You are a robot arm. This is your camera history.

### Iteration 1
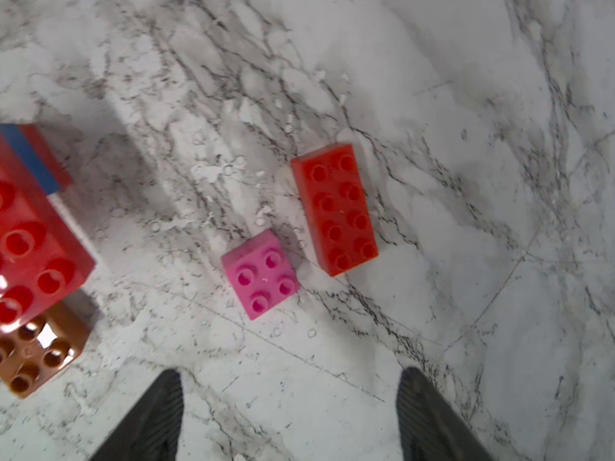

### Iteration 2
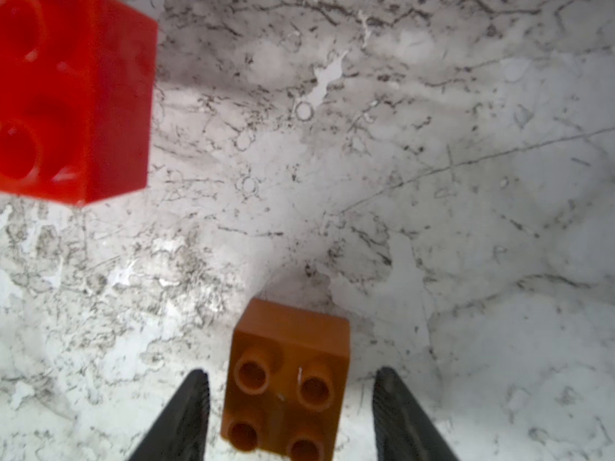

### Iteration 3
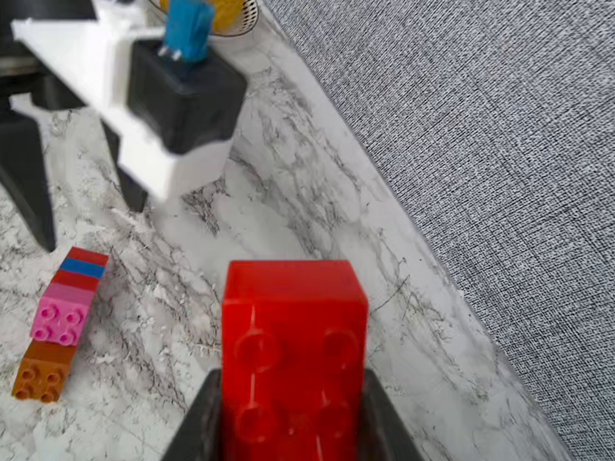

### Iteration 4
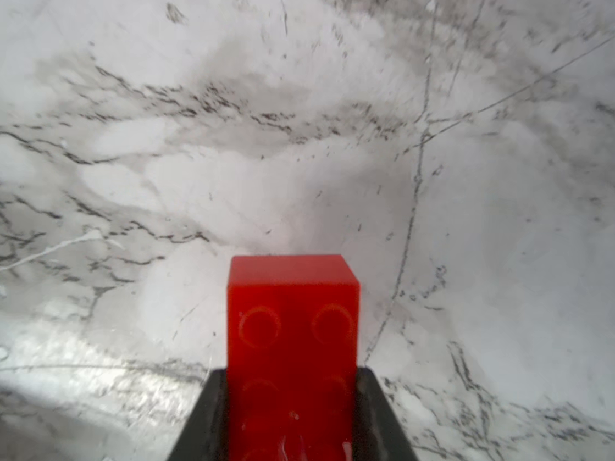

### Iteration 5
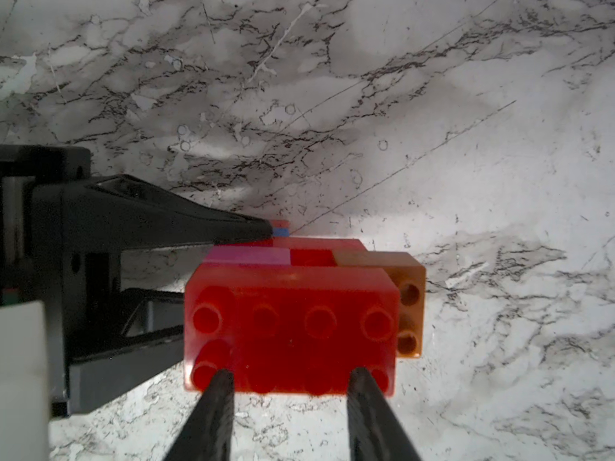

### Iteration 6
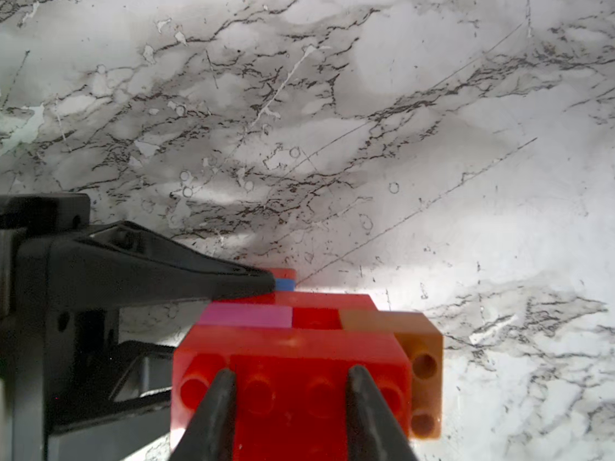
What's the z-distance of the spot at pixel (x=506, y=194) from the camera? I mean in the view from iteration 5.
roughly 0.212 metres
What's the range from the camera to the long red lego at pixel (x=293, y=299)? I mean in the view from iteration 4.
roughly 0.087 metres
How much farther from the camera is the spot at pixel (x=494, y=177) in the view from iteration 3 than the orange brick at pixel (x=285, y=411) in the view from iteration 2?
0.432 metres
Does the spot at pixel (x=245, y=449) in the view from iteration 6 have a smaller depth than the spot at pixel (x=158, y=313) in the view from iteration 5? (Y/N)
Y
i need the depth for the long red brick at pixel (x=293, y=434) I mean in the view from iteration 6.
roughly 0.098 metres
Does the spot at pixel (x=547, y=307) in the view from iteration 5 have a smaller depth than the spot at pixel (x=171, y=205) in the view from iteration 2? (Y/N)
N
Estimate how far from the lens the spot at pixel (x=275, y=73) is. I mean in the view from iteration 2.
roughly 0.105 metres
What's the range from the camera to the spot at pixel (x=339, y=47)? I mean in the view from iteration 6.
roughly 0.174 metres
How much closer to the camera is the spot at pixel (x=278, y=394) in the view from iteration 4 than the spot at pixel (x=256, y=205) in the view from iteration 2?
0.023 metres
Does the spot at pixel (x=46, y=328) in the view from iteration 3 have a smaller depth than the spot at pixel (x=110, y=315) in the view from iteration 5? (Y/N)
N
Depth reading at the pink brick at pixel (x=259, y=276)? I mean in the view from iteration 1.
roughly 0.198 metres
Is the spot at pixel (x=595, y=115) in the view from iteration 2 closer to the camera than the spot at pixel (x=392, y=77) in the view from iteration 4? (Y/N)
Y
